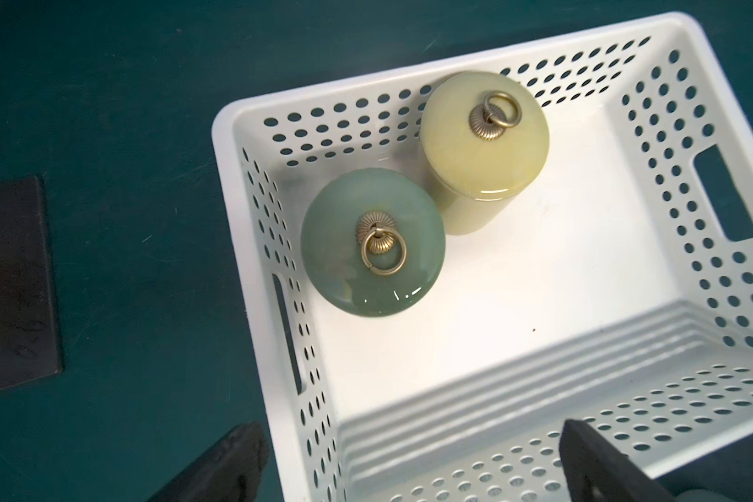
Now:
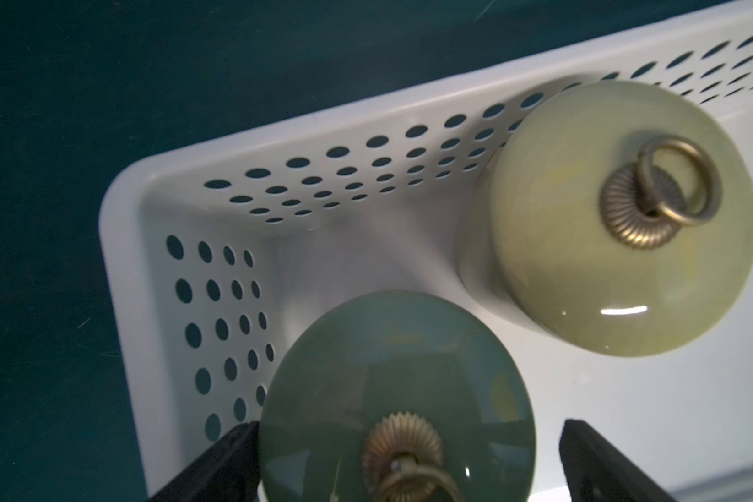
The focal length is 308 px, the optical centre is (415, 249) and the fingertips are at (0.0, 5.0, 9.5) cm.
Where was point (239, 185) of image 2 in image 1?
[282, 125]
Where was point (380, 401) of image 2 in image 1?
[364, 208]
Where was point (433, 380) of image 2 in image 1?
[393, 200]
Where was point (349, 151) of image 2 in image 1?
[346, 108]
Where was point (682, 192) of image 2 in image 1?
[505, 115]
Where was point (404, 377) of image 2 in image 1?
[375, 198]
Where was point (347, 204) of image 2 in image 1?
[340, 155]
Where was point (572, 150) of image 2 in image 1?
[457, 99]
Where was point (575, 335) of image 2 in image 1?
[462, 185]
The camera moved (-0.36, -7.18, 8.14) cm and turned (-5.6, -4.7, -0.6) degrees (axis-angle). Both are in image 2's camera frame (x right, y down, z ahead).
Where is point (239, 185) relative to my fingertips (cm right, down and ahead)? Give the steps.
In image 1: (282, 125)
Lens distortion: small, but non-square pixels can throw off triangulation
Estimated depth ≈ 11.4 cm
Right of the camera ≈ -6.5 cm
Down from the camera ≈ -2.2 cm
Offset = (right, down, depth) - fingertips = (-6.5, -2.2, 11.4) - (0.0, 5.0, 9.5) = (-6.5, -7.2, 1.9) cm
Between the fingers? no
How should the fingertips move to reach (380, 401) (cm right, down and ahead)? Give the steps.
In image 1: (364, 208)
Lens distortion: small
With the camera's turn undone = (364, 208) rotated by (5.6, 4.7, 0.6) degrees = (390, 177)
Disparity in y = 177 - 401 = -224 px
Pixels from centre = 177 - 249 = -72 px
Depth = (focal length · move down - pixels from centre · move ahead) / disparity = (308 · (-7.18) - (-72) · 8.14) / (-224) = (-2211.44 - (-586.08)) / (-224) = -1625.36 / (-224) = 7.3 cm
Right of the camera ≈ -0.8 cm
Down from the camera ≈ 3.3 cm
Offset = (right, down, depth) - fingertips = (-0.8, 3.3, 7.3) - (0.0, 5.0, 9.5) = (-0.8, -1.7, -2.2) cm
Between the fingers? no
